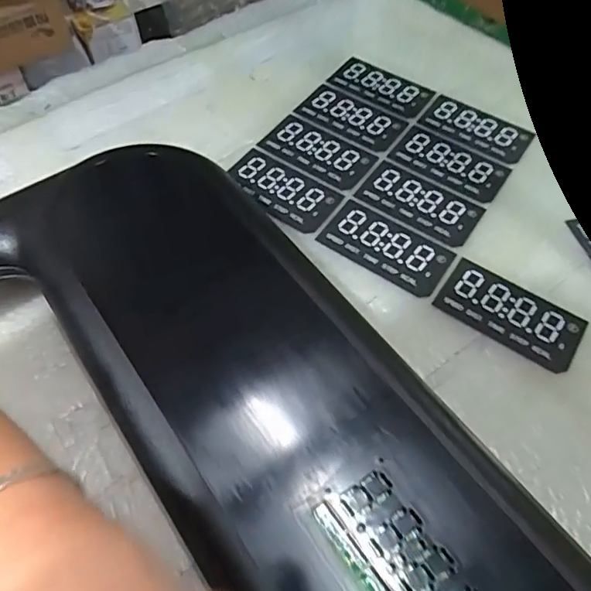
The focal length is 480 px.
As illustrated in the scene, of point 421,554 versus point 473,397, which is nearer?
point 421,554

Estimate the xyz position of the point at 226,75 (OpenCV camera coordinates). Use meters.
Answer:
(-0.066, -0.209, 0.456)

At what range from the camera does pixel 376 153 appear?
1.326ft

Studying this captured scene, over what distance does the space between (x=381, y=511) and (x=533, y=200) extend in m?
0.279

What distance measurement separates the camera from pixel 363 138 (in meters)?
0.414

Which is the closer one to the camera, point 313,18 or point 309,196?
point 309,196

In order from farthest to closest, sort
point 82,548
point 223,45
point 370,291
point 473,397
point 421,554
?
point 223,45, point 370,291, point 473,397, point 421,554, point 82,548

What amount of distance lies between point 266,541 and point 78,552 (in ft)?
0.272

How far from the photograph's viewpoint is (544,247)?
13.89 inches

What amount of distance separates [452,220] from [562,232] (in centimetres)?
8.1

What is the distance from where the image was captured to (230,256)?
39.0cm

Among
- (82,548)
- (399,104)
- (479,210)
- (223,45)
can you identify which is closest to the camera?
(82,548)

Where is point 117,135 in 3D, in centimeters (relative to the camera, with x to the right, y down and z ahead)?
(-15.3, -13.7, 41.4)

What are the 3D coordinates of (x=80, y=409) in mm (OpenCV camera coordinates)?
(-129, 69, 289)

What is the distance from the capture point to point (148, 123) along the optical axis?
41.4cm

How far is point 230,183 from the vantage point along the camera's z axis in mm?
342

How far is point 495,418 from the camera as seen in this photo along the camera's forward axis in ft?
0.942

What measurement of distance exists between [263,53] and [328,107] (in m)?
0.103

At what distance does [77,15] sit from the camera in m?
1.582

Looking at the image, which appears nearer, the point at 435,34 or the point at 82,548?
the point at 82,548

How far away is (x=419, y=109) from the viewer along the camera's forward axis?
43.4 cm

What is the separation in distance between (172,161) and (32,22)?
132.3 centimetres

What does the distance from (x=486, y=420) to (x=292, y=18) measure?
0.454 metres
